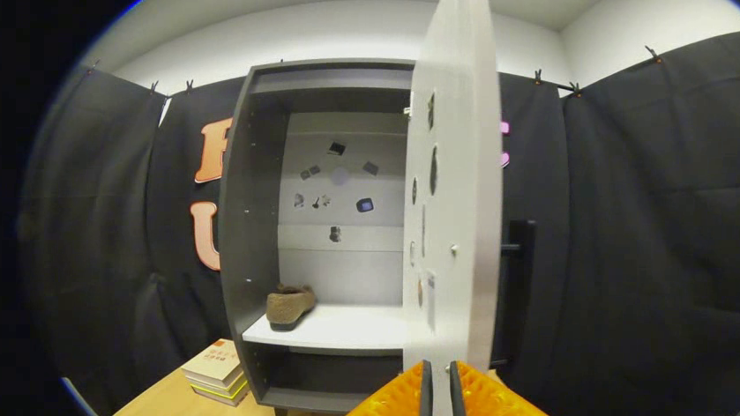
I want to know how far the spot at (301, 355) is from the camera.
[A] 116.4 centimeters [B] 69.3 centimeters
[B]
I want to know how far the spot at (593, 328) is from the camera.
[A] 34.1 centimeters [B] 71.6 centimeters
[B]
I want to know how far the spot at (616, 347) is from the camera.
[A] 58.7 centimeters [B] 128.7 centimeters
[A]
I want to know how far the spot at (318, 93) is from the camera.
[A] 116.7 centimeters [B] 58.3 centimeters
[B]
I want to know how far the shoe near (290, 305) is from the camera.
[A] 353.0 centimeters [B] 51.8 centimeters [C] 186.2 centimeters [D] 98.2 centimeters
[B]
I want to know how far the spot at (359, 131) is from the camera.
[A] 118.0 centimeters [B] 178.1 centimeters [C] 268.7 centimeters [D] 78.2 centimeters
[D]
